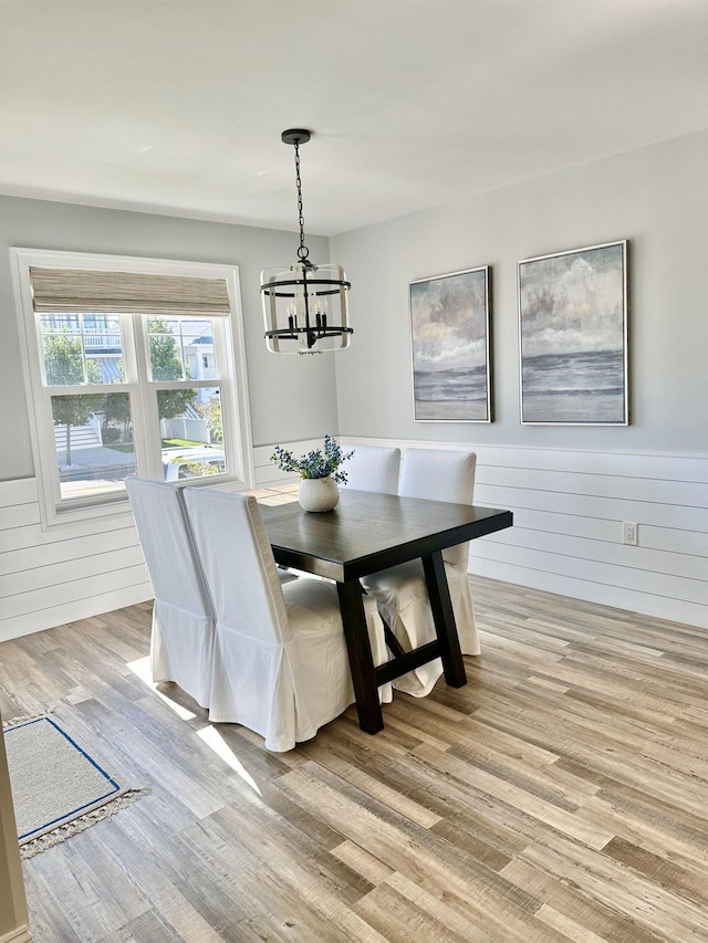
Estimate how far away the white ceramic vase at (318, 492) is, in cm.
323.4
